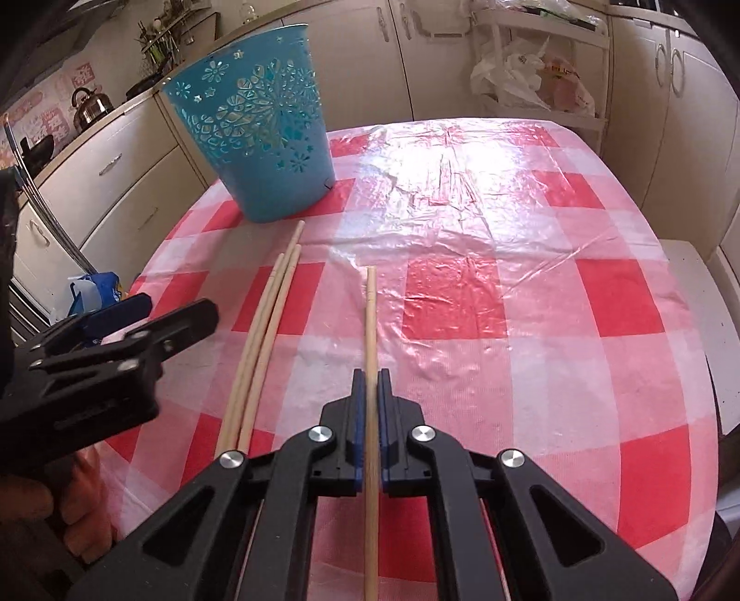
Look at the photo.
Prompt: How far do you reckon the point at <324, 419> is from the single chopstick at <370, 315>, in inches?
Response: Straight line: 2.9 in.

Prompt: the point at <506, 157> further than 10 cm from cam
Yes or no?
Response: yes

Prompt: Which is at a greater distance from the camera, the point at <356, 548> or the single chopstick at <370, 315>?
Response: The more distant is the single chopstick at <370, 315>.

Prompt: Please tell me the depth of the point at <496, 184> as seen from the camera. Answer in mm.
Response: Maybe 203 mm.

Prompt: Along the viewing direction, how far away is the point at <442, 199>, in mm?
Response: 203 mm or so.

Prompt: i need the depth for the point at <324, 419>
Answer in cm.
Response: It's about 8.9 cm away.

